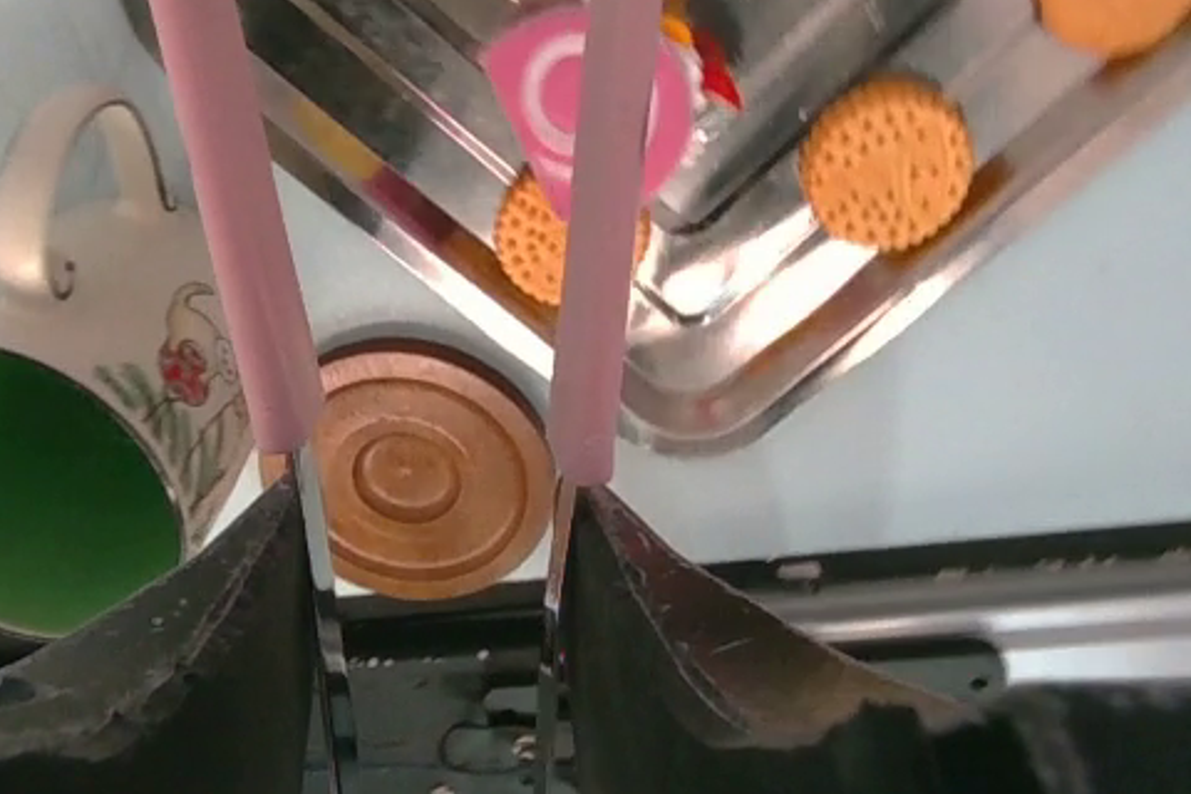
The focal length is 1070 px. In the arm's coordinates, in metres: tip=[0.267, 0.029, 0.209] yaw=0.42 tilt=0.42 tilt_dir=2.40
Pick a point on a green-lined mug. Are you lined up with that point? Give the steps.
Green-lined mug: pixel (40, 440)
Spot straight below the gripper: (546, 144)
Gap right in the picture ≈ -0.143 m
Gap up in the picture ≈ -0.084 m
Picture right, in the arm's axes = (cos(yaw), sin(yaw)) = (cos(0.42), sin(0.42)) = (0.913, 0.408)
Picture up, in the arm's axes = (-sin(yaw), cos(yaw)) = (-0.408, 0.913)
Move = gap right × picture right + gap up × picture up = -0.143 × (0.913, 0.408) + (-0.084) × (-0.408, 0.913) = (-0.096, -0.135) m
New position = tip + move = (0.267, 0.029) + (-0.096, -0.135) = (0.171, -0.106) m
Length of the move = √((-0.096)² + (-0.135)²) = 0.166 m
Lined up (within 0.02 m)? 0.166 ≥ 0.02, so no
